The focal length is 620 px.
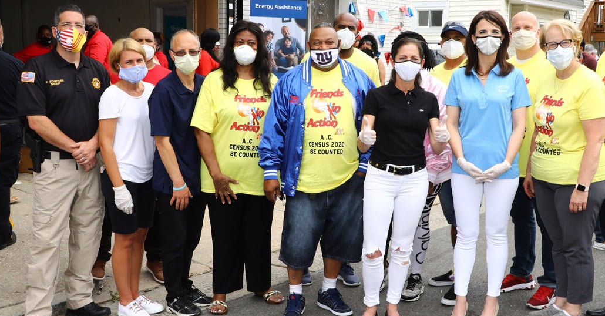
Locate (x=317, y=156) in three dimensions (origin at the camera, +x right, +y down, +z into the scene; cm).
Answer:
(10, -1, 421)

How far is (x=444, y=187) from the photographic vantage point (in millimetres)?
4832

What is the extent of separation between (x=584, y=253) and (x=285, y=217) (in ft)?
6.67

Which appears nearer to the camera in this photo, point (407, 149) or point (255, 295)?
point (407, 149)

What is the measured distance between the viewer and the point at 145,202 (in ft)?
14.0

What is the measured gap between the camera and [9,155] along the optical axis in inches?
220

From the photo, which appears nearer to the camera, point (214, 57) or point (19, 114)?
point (19, 114)

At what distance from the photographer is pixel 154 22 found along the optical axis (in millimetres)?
12015

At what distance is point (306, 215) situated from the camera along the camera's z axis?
4.30 m

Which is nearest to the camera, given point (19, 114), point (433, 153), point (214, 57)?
point (19, 114)

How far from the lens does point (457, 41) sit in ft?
16.3

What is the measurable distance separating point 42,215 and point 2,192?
1916 mm

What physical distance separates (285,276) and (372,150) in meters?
1.68

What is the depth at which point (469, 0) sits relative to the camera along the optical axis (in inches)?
795

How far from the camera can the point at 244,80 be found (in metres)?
4.32

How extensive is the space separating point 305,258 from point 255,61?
1430mm

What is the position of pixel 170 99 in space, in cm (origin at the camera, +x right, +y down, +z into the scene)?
(-89, -39, 412)

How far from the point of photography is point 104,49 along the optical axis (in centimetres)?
642

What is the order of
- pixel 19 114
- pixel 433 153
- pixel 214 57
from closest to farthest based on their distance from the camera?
pixel 19 114 → pixel 433 153 → pixel 214 57

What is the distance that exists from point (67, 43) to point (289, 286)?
2392 mm

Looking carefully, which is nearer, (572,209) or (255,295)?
(572,209)

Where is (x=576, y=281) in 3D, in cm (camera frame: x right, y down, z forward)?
(185, 84, 426)

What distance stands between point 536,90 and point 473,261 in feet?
4.27
